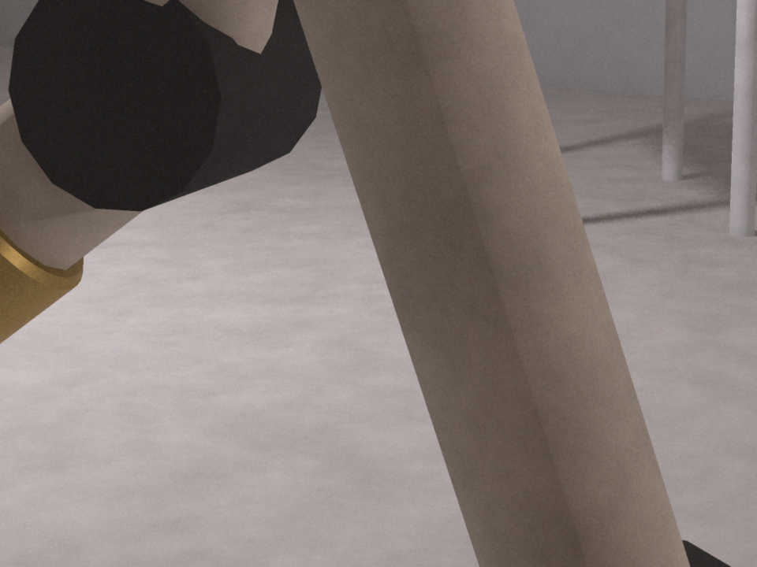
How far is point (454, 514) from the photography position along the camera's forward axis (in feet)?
3.112

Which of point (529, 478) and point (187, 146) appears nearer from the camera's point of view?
point (529, 478)

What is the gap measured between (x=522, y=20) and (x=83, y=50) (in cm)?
288.2

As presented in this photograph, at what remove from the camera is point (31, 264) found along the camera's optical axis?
509 millimetres

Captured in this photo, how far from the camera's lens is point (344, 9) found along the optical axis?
15.71 inches

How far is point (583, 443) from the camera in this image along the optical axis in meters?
0.409

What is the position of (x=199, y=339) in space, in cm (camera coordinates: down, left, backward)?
(5.0, 15.8, -135.7)

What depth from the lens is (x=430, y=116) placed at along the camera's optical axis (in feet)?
1.305

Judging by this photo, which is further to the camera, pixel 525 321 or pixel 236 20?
pixel 236 20

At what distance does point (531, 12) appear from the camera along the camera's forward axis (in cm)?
327.0

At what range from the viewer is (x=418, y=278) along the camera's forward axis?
0.410 metres

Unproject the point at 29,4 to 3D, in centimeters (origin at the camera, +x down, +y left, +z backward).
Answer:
(-82.4, 102.8, -453.8)

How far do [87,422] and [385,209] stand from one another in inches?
30.31

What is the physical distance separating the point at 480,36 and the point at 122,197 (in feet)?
0.464

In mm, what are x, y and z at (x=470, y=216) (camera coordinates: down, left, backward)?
(-18, -24, -400)

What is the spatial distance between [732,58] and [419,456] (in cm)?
208.6

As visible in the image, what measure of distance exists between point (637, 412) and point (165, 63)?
176mm

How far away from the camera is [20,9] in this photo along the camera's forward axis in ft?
15.003

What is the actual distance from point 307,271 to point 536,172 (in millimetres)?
1211

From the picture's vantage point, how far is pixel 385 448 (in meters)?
1.069
